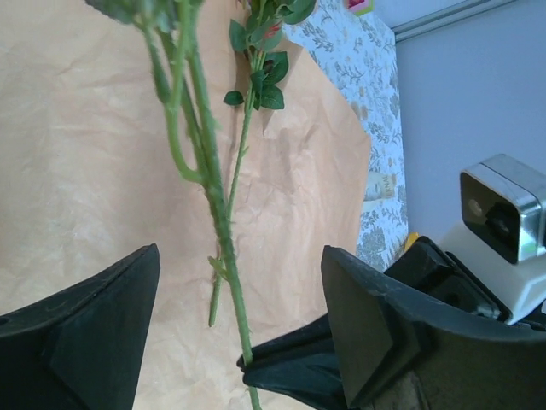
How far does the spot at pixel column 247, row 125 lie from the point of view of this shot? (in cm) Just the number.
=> 41.4
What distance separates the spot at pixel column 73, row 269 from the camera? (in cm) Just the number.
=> 24.9
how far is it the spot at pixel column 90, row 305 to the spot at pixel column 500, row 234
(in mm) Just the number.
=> 187
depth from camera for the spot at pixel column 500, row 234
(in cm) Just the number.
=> 18.7
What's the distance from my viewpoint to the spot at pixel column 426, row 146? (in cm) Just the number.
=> 85.6
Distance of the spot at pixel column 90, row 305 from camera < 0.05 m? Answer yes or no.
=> no
